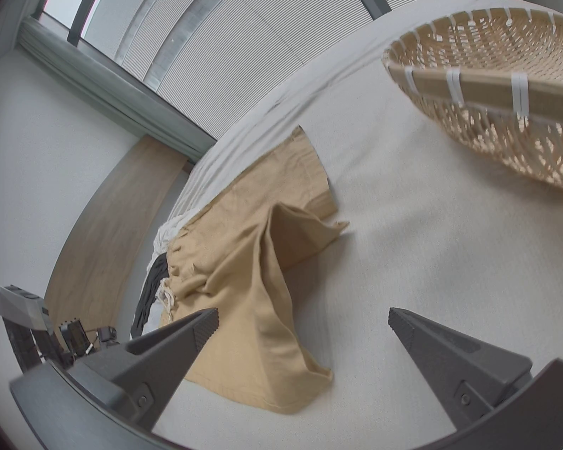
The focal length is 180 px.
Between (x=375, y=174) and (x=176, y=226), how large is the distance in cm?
63.7

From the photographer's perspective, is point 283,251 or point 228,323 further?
point 228,323

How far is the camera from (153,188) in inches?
42.00

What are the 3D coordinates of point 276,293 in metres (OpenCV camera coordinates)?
(-0.004, 0.045, 0.117)

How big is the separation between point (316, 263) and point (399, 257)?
7.6 centimetres

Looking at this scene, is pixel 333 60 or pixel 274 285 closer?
pixel 274 285

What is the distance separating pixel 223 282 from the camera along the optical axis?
220mm

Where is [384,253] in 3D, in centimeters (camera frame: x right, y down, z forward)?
(7.5, 2.1, 12.1)

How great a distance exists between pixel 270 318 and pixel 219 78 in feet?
4.395

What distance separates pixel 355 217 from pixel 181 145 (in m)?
1.452

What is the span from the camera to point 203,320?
0.262 feet

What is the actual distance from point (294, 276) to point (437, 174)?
6.17 inches

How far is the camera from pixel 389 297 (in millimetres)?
106

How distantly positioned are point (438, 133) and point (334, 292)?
6.78 inches

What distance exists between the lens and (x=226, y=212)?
15.36 inches

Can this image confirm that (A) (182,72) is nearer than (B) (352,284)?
No

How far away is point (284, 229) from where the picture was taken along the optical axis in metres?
0.150

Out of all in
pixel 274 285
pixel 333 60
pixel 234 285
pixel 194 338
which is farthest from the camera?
pixel 333 60

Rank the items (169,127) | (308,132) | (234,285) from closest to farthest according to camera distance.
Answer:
1. (234,285)
2. (308,132)
3. (169,127)

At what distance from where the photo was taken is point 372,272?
0.401 feet

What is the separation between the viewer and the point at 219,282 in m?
0.226

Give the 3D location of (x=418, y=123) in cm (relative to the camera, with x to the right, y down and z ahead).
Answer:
(13.9, -10.6, 14.2)

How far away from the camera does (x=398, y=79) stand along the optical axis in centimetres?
8.2
